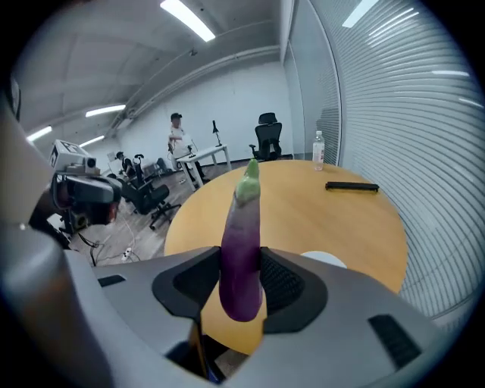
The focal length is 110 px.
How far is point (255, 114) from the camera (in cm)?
253.2
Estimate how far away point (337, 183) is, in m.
0.41
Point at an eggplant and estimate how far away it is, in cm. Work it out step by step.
Location: (242, 251)
Opposite edges: (222, 240), (260, 240)
Apparent size = 260 - 222 = 38 px
Real size ≈ 3.8 cm
Distance from the camera = focal length * real size / apparent size = 110 * 3.8 / 38 = 11.0 cm
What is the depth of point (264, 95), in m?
2.21
